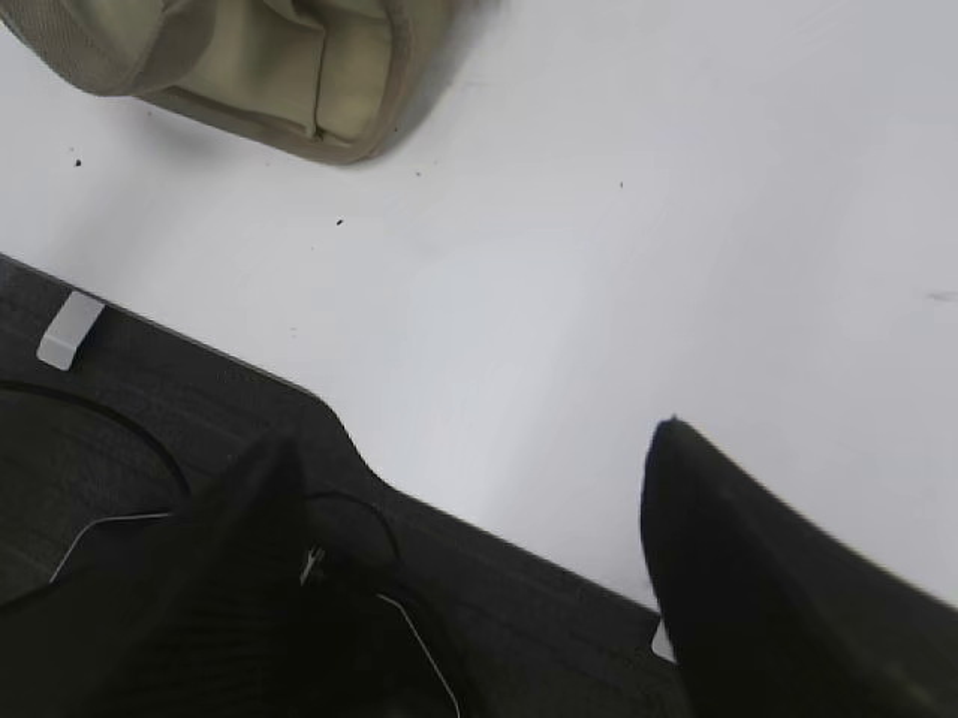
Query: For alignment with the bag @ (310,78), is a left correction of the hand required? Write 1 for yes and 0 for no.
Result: 1
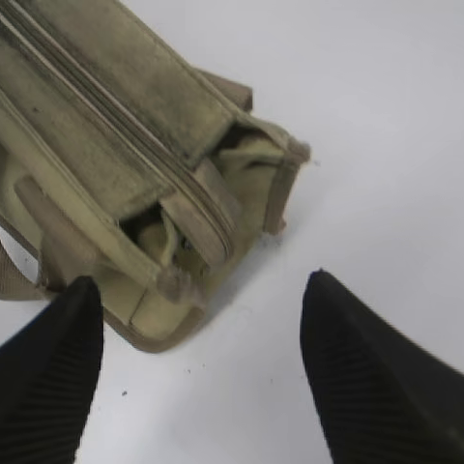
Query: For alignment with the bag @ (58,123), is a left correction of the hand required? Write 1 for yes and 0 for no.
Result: 1
